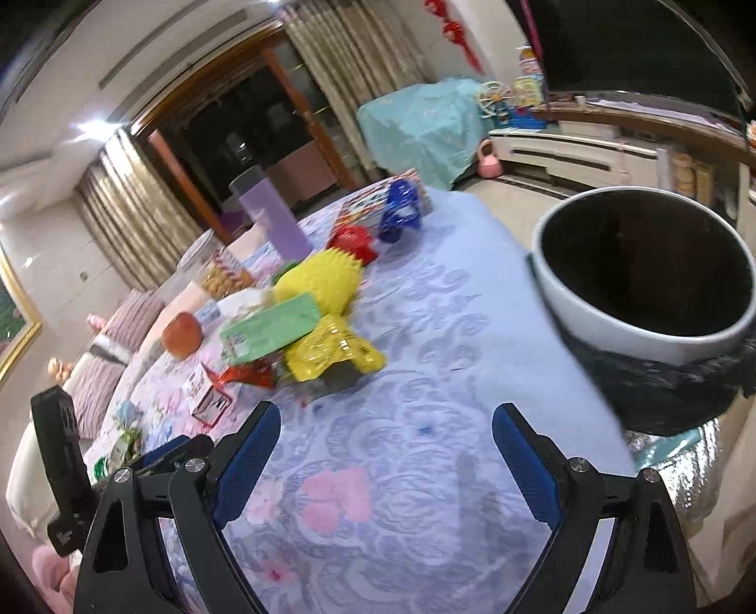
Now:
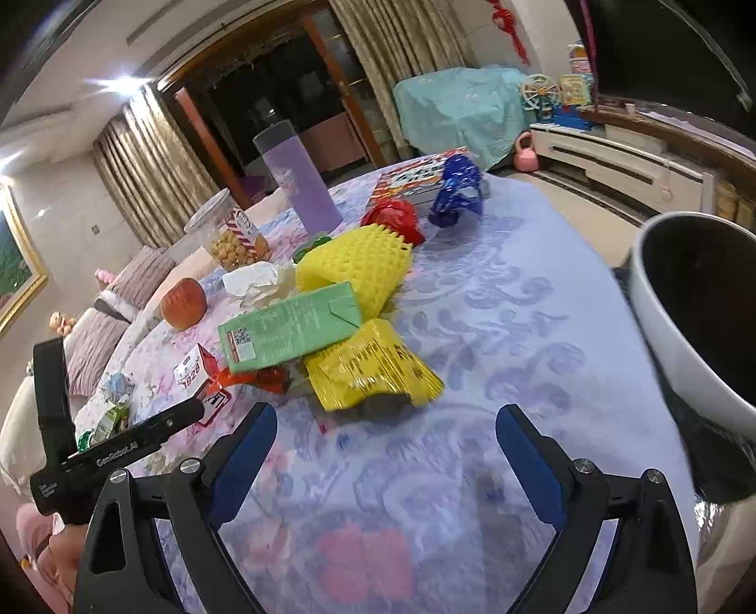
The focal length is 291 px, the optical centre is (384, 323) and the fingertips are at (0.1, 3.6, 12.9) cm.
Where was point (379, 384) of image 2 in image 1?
[335, 357]
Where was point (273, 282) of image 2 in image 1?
[257, 303]
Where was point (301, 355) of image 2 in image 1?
[281, 347]
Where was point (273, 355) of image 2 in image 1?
[261, 349]
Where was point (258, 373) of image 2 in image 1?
[252, 368]
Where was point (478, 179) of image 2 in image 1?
[416, 198]
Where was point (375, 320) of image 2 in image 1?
[331, 314]
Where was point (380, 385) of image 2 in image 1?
[335, 357]
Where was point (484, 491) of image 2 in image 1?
[418, 427]
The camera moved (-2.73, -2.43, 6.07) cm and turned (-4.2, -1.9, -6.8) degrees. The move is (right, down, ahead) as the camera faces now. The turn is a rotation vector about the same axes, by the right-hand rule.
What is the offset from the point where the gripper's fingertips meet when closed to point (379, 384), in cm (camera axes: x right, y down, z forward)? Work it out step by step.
Match in image 1: (335, 357)
Lens distortion: small
Without the rotation = (335, 357) rotated by (4.2, 1.9, 6.8) degrees = (343, 330)
Disparity in y = 330 - 384 = -54 px
Pixels from centre = 330 - 323 = 7 px
Depth = (focal length * move down - pixels from centre * move ahead) / disparity = (291 * (-2.43) - 7 * 6.07) / (-54) = (-707.13 - 42.49) / (-54) = -749.62 / (-54) = 13.9 cm
Right of the camera = (x - centre x) * depth / focal length = (379 - 384) * 13.9 / 291 = -0.2 cm
Down from the camera = (y - centre y) * depth / focal length = (384 - 323) * 13.9 / 291 = 2.9 cm
Offset = (right, down, depth) - fingertips = (-0.2, 2.9, 13.9) - (0.1, 3.6, 12.9) = (-0.3, -0.7, 1.0) cm
Would closing now pinch that exact spot? maybe
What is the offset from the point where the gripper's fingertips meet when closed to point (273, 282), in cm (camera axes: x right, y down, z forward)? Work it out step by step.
Match in image 1: (257, 303)
Lens distortion: too large to triangulate
Estimated depth ≈ 24.5 cm
Right of the camera ≈ -9.9 cm
Down from the camera ≈ -3.7 cm
Offset = (right, down, depth) - fingertips = (-9.9, -3.7, 24.5) - (0.1, 3.6, 12.9) = (-10.0, -7.3, 11.6) cm
Would closing now pinch that exact spot? no
